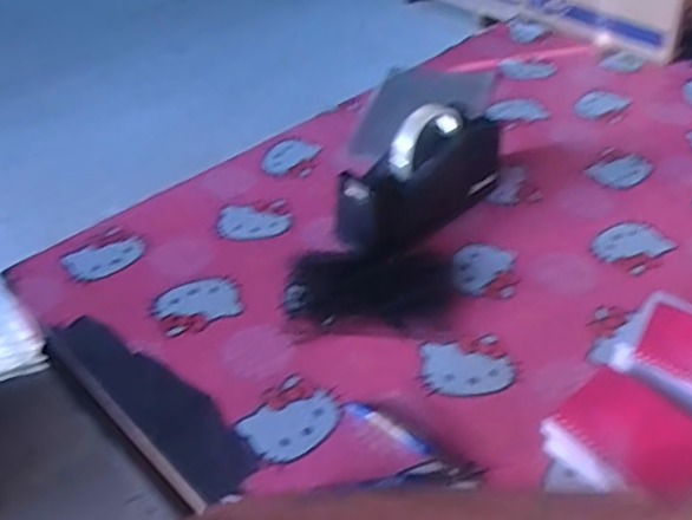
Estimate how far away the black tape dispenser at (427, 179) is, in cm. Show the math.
Endpoints: (343, 243), (489, 117)
Real size: about 20.6 cm
Size in the image = sqrt((489 - 343)^2 + (243 - 117)^2) = 193 px
Focal length: about 690 px
Depth = focal length * real size / size in the image = 690 * 20.6 / 193 = 73.6 cm
